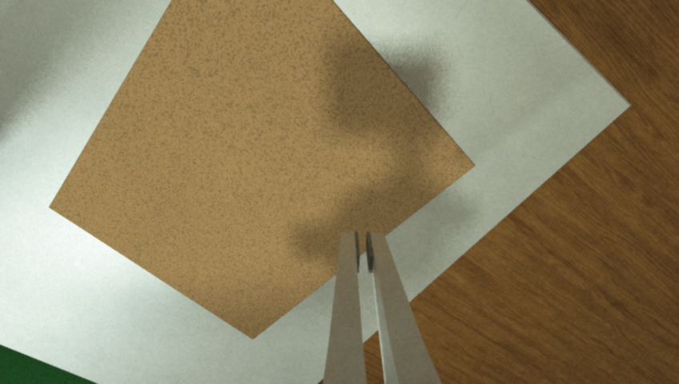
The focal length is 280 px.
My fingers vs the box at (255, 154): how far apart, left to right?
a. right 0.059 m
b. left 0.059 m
b

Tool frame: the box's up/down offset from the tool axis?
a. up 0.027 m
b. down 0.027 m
a

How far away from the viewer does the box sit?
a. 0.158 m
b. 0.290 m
a

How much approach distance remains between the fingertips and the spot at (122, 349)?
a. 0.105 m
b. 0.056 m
a

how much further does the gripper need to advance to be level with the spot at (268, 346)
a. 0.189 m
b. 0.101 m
b

